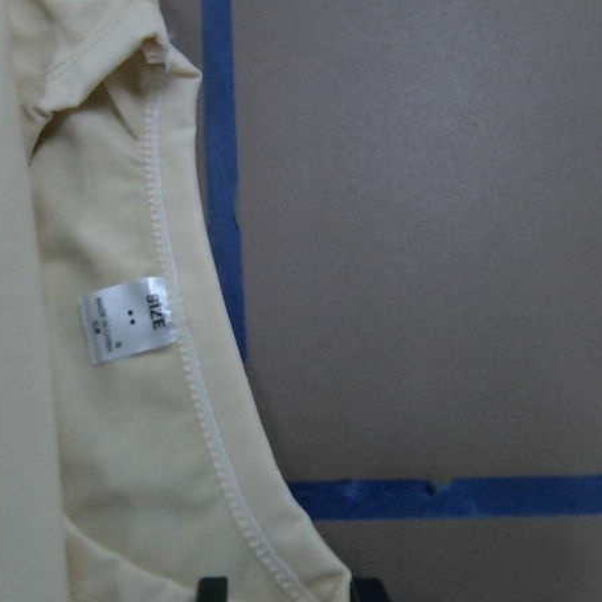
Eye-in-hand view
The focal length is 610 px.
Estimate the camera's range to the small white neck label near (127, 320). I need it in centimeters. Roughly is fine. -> 17 cm
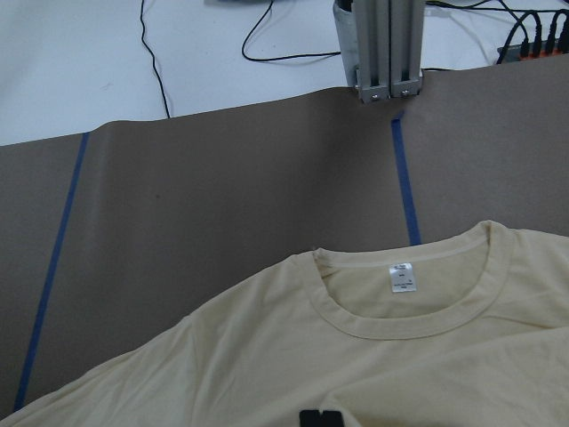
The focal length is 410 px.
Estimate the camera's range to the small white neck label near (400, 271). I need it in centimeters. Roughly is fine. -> 38 cm
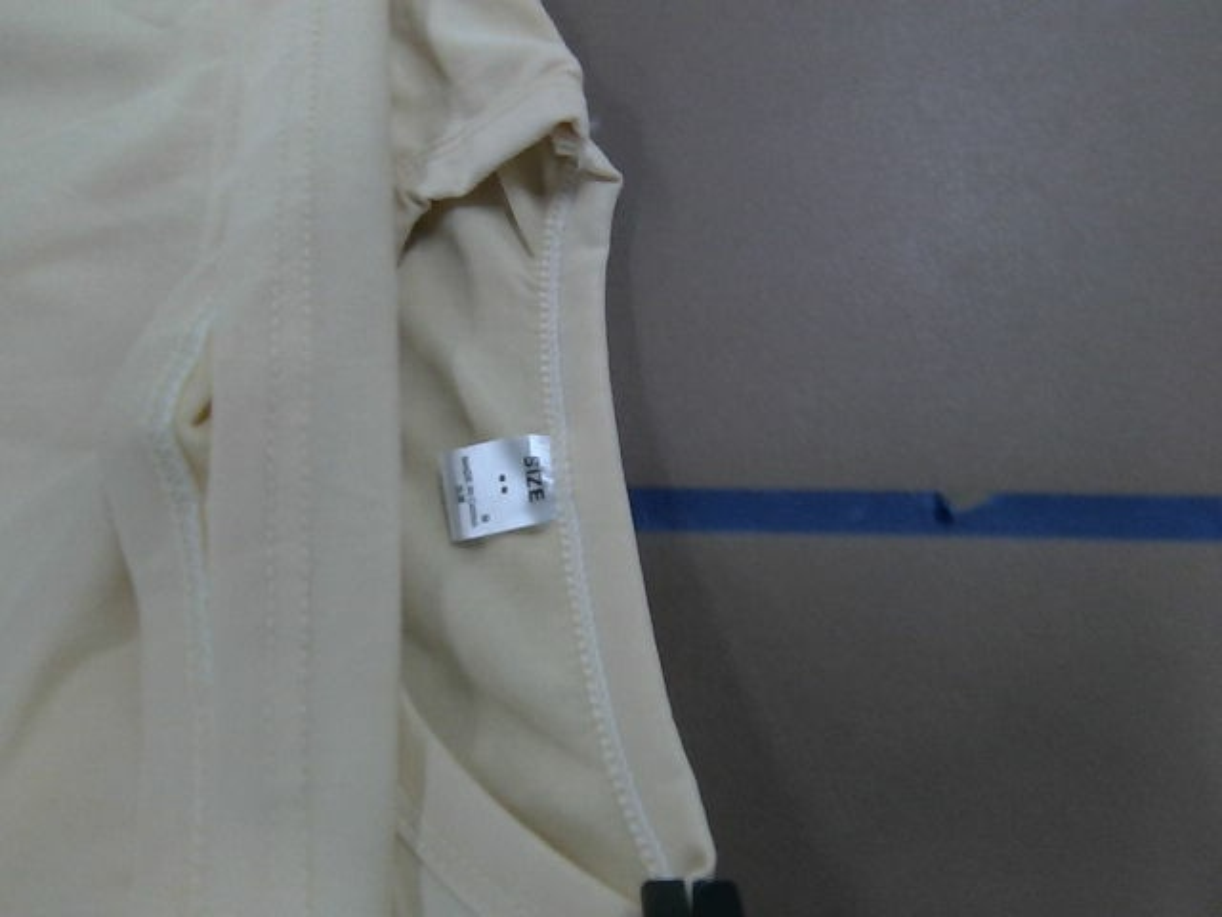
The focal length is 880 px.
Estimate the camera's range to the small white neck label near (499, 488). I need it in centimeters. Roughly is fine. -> 19 cm
